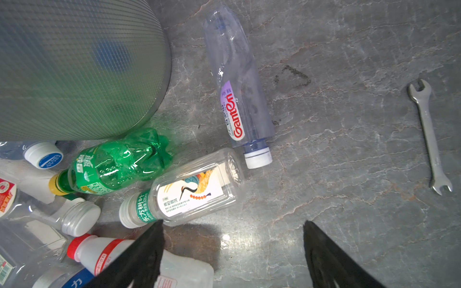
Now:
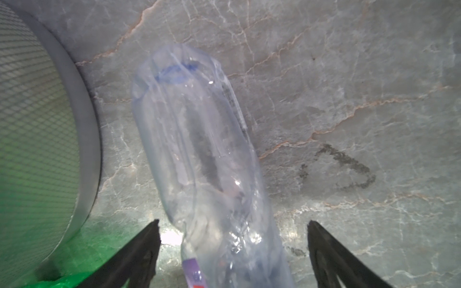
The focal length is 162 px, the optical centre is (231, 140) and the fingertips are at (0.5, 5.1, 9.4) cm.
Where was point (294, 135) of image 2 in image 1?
[271, 61]
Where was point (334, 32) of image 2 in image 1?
[288, 15]
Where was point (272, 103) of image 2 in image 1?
[261, 46]
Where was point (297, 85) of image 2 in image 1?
[273, 38]
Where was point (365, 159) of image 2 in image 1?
[305, 71]
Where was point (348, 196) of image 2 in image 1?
[298, 90]
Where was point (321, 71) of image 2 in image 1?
[283, 32]
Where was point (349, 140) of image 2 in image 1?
[297, 62]
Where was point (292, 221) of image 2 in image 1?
[271, 105]
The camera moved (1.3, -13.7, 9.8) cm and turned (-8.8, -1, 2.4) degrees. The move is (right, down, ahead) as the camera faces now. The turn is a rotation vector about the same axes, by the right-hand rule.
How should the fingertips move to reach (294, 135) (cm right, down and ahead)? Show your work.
In image 1: (271, 61)
Lens distortion: small, but non-square pixels can throw off triangulation
Estimated depth ≈ 11.1 cm
Right of the camera = (x − centre x) × depth ÷ focal length = (294 − 231) × 11.1 ÷ 162 = 4.3 cm
Down from the camera = (y − centre y) × depth ÷ focal length = (135 − 140) × 11.1 ÷ 162 = -0.3 cm
From the fingertips = (right, down, depth) − fingertips = (4.3, -0.3, 11.1) − (0.5, 5.1, 9.4) = (3.8, -5.4, 1.7) cm
Between the fingers? no
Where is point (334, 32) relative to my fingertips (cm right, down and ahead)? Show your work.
In image 1: (288, 15)
Lens distortion: small, but non-square pixels can throw off triangulation
Estimated depth ≈ 10.1 cm
Right of the camera ≈ 6.4 cm
Down from the camera ≈ -6.3 cm
From the fingertips = (right, down, depth) − fingertips = (6.4, -6.3, 10.1) − (0.5, 5.1, 9.4) = (5.9, -11.4, 0.7) cm
Between the fingers? no
